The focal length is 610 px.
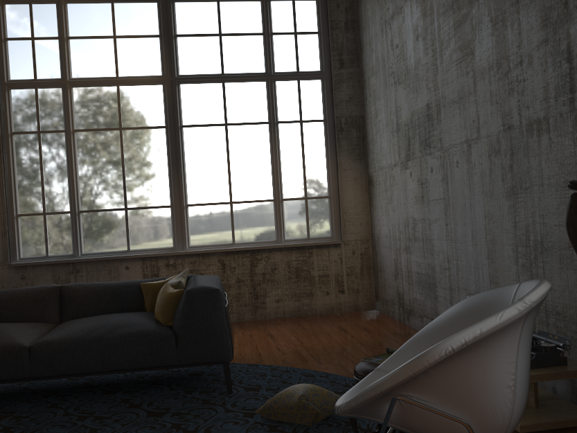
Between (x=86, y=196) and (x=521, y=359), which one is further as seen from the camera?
(x=86, y=196)

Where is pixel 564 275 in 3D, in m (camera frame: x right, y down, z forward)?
(1.77, 0.38, 3.94)

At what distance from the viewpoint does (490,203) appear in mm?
4884

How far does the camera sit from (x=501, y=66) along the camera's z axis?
4.58 meters

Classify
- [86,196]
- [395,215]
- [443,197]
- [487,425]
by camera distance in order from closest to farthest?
1. [487,425]
2. [443,197]
3. [395,215]
4. [86,196]

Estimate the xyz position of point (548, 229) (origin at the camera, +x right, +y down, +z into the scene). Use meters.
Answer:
(1.73, 0.09, 4.09)

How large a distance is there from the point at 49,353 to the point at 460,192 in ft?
11.9

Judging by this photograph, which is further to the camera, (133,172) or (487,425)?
(133,172)

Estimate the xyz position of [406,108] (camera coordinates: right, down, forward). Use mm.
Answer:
(1277, -1165, 6642)

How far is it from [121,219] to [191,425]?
175 inches

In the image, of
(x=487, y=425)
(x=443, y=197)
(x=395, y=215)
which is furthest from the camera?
(x=395, y=215)

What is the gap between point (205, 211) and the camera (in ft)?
26.5

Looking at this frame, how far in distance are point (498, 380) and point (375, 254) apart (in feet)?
20.4

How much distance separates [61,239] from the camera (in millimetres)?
7815

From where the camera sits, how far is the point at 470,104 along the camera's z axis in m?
5.12

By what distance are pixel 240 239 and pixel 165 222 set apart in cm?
100

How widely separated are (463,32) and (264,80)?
354cm

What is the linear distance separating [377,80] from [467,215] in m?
2.90

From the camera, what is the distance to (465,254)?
17.7 ft

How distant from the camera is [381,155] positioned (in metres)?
7.66

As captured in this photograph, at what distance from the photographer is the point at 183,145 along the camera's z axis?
8059 millimetres

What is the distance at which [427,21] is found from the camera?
5.93 metres
